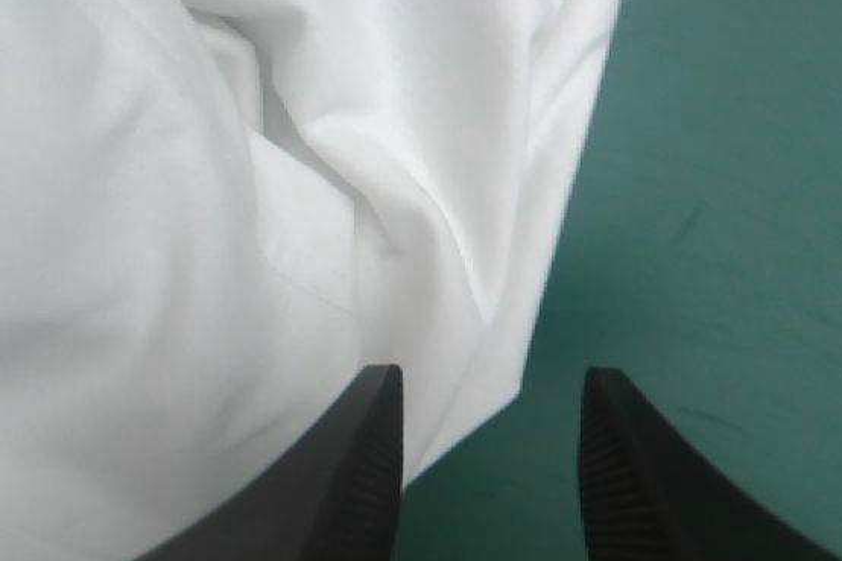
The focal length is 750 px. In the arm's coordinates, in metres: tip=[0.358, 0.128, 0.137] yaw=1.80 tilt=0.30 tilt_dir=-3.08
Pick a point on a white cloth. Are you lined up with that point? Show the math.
White cloth: pixel (295, 114)
Where the gripper would land: (480, 359)
Error right in the image ≈ -0.039 m
Error up in the image ≈ 0.051 m
Image right, in the arm's axes = (cos(yaw), sin(yaw)) = (cos(1.80), sin(1.80)) = (-0.227, 0.974)
Image up, in the arm's axes = (-sin(yaw), cos(yaw)) = (-0.974, -0.227)
Move = error right × image right + error up × image up = -0.039 × (-0.227, 0.974) + 0.051 × (-0.974, -0.227) = (-0.041, -0.050) m
Goal = tip + move = (0.358, 0.128) + (-0.041, -0.050) = (0.317, 0.078) m
Length of the move = √((-0.041)² + (-0.050)²) = 0.065 m
Lined up (within 0.02 m)? 0.065 ≥ 0.02, so no
